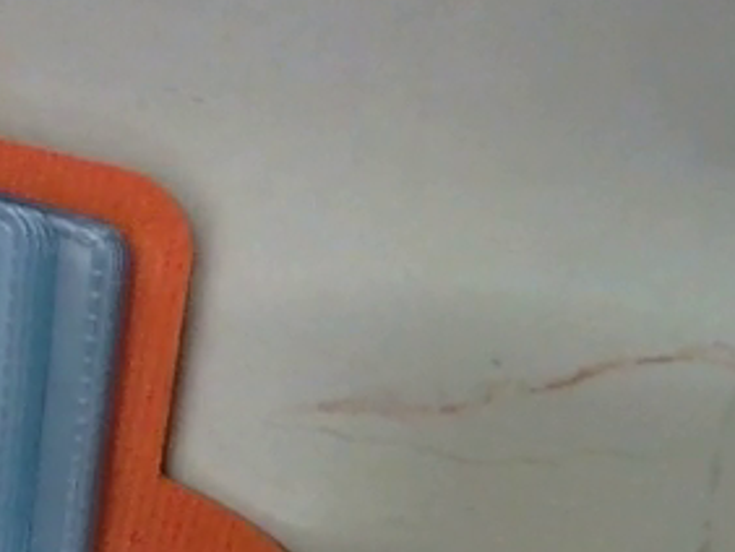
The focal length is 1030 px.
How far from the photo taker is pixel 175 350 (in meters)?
0.10

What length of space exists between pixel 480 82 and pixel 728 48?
19 mm

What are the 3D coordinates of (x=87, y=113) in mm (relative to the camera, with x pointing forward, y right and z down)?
(97, -27, -16)

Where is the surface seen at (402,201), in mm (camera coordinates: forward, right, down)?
(91, 3, -6)

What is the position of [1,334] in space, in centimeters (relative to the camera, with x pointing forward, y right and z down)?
(9.5, -3.5, 0.6)

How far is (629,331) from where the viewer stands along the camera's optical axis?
0.09 meters

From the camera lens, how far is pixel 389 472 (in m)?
0.10

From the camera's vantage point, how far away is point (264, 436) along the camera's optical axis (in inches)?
3.88

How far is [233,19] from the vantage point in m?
0.09

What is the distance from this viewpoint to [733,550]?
0.09 m

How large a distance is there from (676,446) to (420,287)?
0.084 ft

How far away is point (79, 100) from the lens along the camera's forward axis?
9.7 cm

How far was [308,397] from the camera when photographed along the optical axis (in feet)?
0.32

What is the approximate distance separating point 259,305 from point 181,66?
0.02 meters

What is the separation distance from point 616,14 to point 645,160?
0.038 ft

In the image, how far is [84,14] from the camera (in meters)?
0.10

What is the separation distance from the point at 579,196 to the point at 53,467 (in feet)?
0.18

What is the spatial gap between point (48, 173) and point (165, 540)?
1.50 inches
